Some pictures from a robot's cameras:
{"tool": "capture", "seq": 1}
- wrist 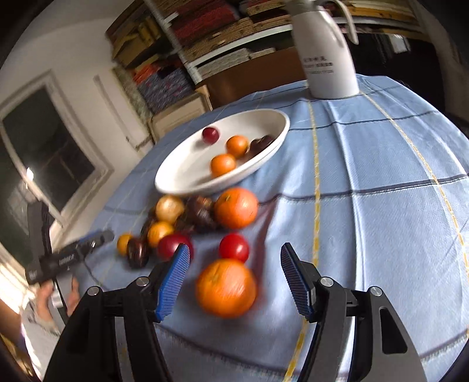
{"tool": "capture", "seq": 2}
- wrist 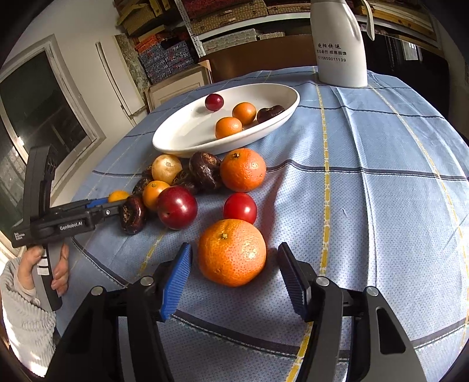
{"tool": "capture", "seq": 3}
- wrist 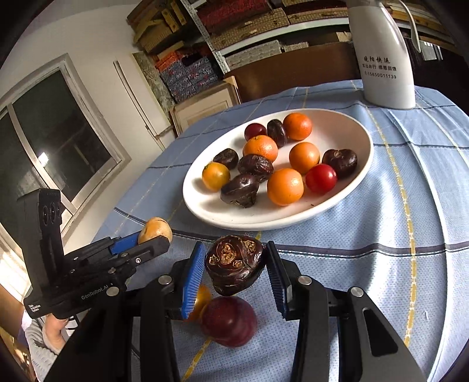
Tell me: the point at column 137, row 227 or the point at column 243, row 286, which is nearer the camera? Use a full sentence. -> Of the point at column 137, row 227 and the point at column 243, row 286, nearest the camera position is the point at column 243, row 286.
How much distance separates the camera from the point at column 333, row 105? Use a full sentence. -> The depth of the point at column 333, row 105 is 332 mm.
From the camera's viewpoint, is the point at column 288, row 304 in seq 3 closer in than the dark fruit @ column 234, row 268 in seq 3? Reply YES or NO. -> YES.
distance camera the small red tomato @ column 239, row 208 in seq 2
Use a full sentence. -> The distance from the camera to the small red tomato @ column 239, row 208 in seq 2 is 141 mm.
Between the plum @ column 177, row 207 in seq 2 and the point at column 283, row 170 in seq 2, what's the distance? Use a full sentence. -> distance from the plum @ column 177, row 207 in seq 2 to the point at column 283, row 170 in seq 2 is roughly 110 mm
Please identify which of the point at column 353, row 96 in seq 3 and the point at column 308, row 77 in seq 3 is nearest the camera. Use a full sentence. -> Comparing how far the point at column 353, row 96 in seq 3 and the point at column 308, row 77 in seq 3 are from the camera, the nearer is the point at column 353, row 96 in seq 3.
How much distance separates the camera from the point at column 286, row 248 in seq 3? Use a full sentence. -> The estimated depth of the point at column 286, row 248 in seq 3 from the camera is 157 mm.
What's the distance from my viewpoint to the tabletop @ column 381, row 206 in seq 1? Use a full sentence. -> The tabletop @ column 381, row 206 in seq 1 appears at a camera distance of 133 mm.
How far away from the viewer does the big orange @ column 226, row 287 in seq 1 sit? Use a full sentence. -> The distance between the camera and the big orange @ column 226, row 287 in seq 1 comes out to 113 mm.
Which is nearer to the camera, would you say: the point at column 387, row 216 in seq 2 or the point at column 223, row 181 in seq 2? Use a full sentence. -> Looking at the point at column 387, row 216 in seq 2 and the point at column 223, row 181 in seq 2, what sits nearer the lens is the point at column 387, row 216 in seq 2.
